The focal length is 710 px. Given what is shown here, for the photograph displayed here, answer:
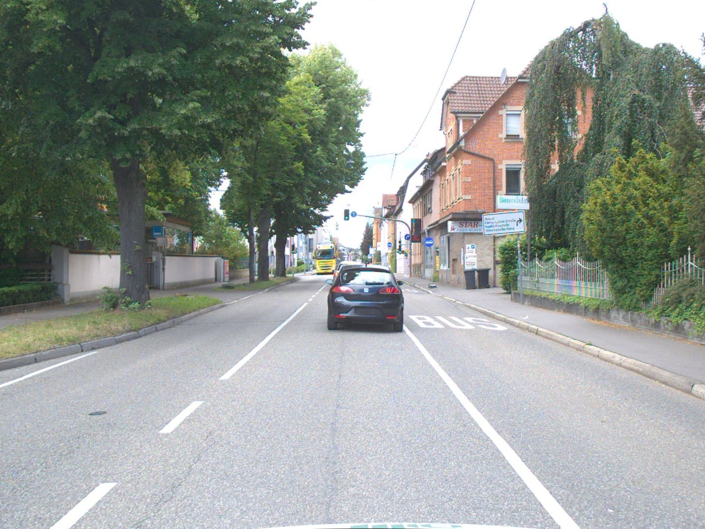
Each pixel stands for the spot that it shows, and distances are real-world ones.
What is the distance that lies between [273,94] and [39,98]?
794 centimetres

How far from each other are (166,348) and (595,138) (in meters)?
19.4

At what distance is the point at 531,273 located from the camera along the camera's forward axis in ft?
89.2

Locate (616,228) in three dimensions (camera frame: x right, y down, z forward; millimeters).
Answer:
(5790, -759, 15467)

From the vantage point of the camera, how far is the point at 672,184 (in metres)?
14.3

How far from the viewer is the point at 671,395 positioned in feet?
28.1

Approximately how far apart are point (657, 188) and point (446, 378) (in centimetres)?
861

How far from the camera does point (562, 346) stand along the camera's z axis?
44.7ft

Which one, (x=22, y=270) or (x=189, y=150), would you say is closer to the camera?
(x=189, y=150)

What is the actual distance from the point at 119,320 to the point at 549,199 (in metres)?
20.2

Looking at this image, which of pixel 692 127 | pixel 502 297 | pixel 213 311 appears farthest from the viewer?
pixel 502 297

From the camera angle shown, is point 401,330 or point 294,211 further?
point 294,211

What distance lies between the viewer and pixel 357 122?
58.0 metres

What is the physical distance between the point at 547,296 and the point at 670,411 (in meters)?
15.5

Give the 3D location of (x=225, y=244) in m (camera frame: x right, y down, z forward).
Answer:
(-10.34, -1.58, 58.10)

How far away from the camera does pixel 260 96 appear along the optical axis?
16.9m

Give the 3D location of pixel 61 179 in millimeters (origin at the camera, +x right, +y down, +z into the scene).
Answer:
(-8640, -2402, 21359)

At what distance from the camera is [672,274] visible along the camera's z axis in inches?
562

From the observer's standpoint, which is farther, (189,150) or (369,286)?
(189,150)

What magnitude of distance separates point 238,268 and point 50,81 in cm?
4582

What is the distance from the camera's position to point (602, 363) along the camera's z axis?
37.1 feet

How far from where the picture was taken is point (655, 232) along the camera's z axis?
14448mm

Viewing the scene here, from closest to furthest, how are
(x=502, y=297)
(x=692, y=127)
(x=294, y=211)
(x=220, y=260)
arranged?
(x=692, y=127)
(x=502, y=297)
(x=220, y=260)
(x=294, y=211)
